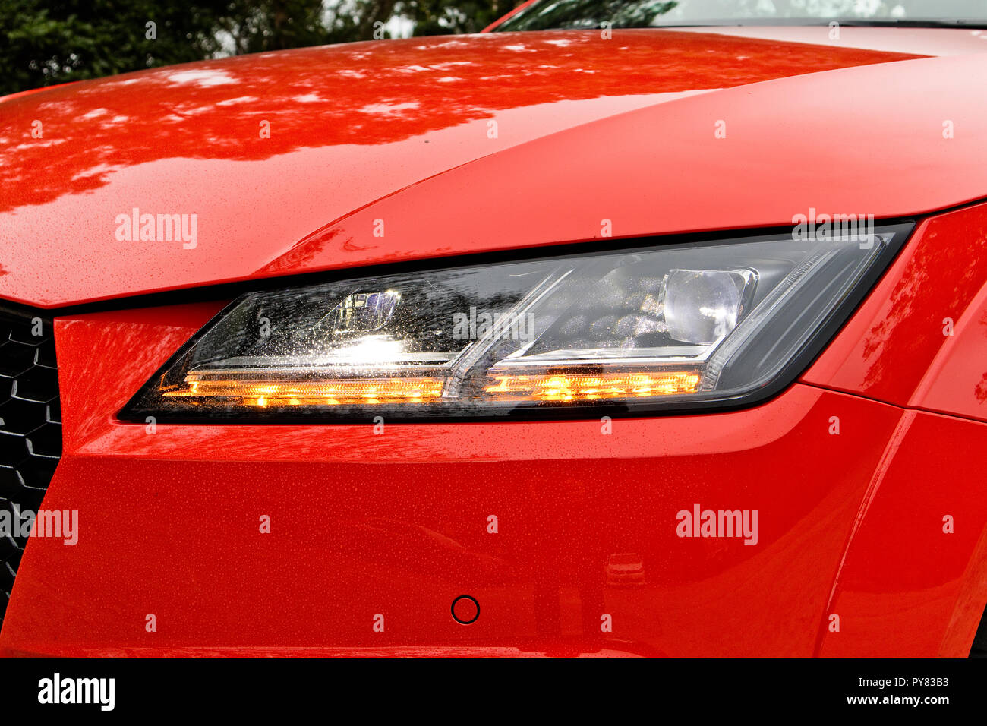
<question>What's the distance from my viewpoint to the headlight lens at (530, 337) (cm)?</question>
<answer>101.4 centimetres</answer>
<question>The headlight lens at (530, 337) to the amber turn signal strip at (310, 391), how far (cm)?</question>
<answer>17.0 centimetres</answer>
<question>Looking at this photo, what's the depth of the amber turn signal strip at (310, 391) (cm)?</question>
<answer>101.1 centimetres</answer>
